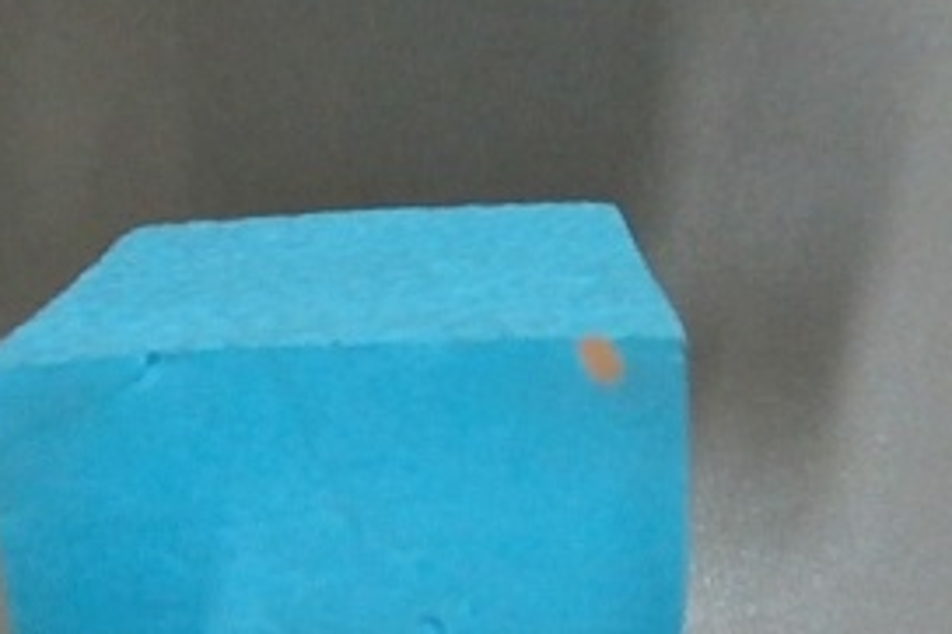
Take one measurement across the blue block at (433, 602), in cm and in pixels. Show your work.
Physical size ~ 5.5 cm
Edges: (8, 602), (684, 602)
Size in pixels = 684 - 8 = 676 px
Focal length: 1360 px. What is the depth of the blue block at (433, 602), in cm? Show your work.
Depth = focal length * physical size / size in pixels = 1360 * 5.5 / 676 = 11.1 cm
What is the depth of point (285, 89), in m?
0.179
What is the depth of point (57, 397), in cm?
10.6
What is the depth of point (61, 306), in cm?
12.5
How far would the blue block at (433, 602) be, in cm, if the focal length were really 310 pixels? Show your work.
Depth = focal length * physical size / size in pixels = 310 * 5.5 / 676 = 2.5 cm
